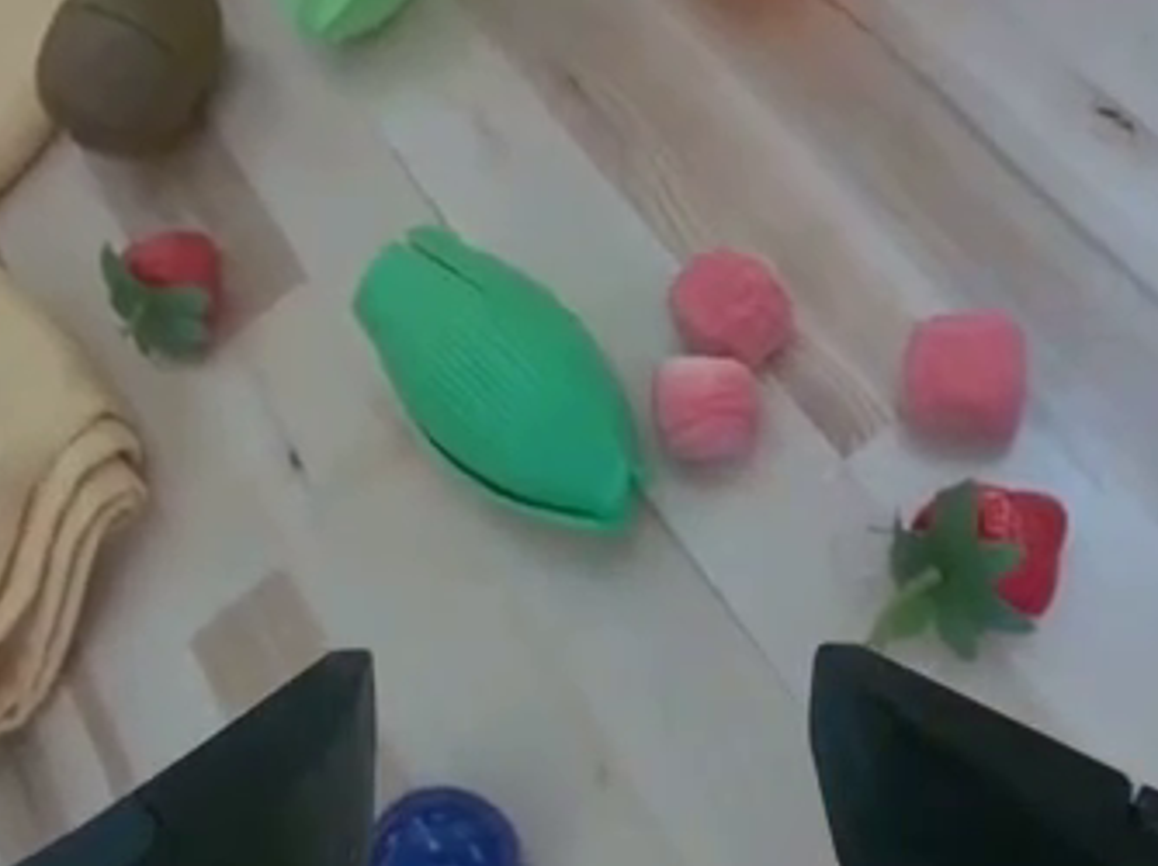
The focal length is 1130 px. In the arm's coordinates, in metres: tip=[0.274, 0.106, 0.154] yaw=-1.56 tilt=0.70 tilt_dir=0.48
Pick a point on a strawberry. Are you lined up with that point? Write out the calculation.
Strawberry: pixel (982, 542)
Spot straight below the gripper: (800, 747)
Error right in the picture ≈ 0.042 m
Error up in the picture ≈ 0.040 m
Picture right, in the arm's axes = (cos(yaw), sin(yaw)) = (cos(-1.56), sin(-1.56)) = (0.011, -1.000)
Picture up, in the arm's axes = (-sin(yaw), cos(yaw)) = (1.000, 0.011)
Move = error right × picture right + error up × picture up = 0.042 × (0.011, -1.000) + 0.040 × (1.000, 0.011) = (0.040, -0.042) m
Target = tip + move = (0.274, 0.106) + (0.040, -0.042) = (0.314, 0.064) m
Length of the move = √(0.040² + (-0.042)²) = 0.058 m
Lined up (within 0.02 m)? 0.058 ≥ 0.02, so no
